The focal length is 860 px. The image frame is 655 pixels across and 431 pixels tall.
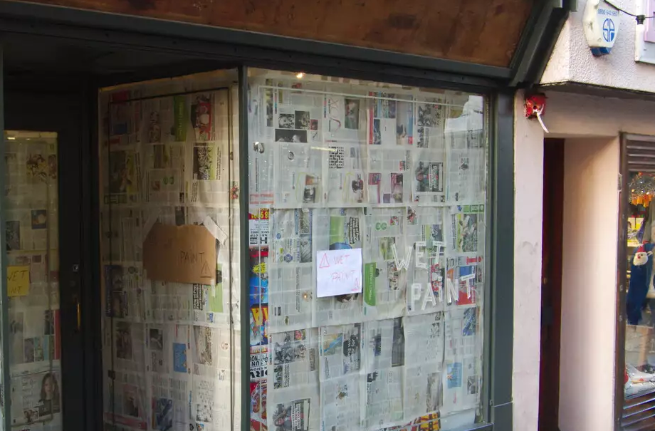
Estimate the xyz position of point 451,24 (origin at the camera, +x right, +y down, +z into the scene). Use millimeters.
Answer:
(717, -1115, 5168)

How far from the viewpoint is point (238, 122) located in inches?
173

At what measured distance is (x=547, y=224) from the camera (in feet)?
23.2

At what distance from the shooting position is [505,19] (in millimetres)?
5476

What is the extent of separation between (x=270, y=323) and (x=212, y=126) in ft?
3.59

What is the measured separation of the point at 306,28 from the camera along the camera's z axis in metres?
4.45

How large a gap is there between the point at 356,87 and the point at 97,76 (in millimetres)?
1520

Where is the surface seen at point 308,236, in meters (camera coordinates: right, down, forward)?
(-0.11, 0.11, 4.74)

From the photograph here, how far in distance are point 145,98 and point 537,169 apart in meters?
2.69

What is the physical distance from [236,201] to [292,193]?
0.36 meters

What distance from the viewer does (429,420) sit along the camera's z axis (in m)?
5.43

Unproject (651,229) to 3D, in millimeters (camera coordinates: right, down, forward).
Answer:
(2609, 115, 7298)

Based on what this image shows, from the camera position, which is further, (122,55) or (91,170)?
(91,170)

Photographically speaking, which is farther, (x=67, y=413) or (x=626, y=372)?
(x=626, y=372)

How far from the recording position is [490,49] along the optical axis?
18.1 ft

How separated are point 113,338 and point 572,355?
360 centimetres

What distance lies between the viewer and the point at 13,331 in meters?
4.83

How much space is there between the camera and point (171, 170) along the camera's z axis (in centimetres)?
475

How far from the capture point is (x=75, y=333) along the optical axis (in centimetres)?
509

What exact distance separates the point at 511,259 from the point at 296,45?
2257 millimetres

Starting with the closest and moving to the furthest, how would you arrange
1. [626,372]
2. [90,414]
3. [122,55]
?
[122,55] < [90,414] < [626,372]

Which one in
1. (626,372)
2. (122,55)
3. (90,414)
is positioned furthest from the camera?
(626,372)

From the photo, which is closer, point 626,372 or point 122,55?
point 122,55
